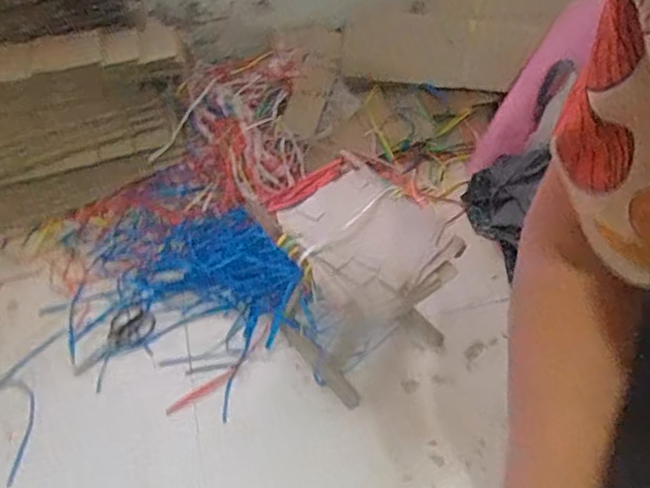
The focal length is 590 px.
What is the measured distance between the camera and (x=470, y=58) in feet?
5.318

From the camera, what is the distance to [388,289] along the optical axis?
902 mm

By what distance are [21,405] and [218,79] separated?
0.846 meters

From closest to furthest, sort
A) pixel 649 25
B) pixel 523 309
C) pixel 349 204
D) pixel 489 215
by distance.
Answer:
pixel 649 25, pixel 523 309, pixel 349 204, pixel 489 215

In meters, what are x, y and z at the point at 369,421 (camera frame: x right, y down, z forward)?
(0.083, 0.329, 1.101)

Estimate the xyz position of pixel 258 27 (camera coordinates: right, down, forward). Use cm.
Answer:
(-17.9, -58.0, 158.9)

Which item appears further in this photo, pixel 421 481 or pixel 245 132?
pixel 245 132

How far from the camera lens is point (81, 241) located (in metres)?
1.325

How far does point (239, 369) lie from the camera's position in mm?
1150

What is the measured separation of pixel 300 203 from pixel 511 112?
0.739 m

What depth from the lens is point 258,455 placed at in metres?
1.058

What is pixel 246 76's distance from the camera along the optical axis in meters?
1.535

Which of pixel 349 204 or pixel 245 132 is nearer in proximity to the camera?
pixel 349 204

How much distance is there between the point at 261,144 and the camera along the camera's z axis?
1.442 m

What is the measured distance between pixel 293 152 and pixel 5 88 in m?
0.633

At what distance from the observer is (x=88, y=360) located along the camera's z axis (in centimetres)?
115.5

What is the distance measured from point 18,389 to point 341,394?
615mm

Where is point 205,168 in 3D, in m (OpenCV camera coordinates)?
(-0.279, -0.177, 1.387)

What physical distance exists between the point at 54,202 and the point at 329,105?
71.1 centimetres

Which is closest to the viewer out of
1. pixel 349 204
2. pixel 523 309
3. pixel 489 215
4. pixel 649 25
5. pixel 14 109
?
pixel 649 25

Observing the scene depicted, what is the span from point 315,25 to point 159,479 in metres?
1.200

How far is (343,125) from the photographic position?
1531 mm

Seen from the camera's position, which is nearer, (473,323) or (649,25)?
(649,25)
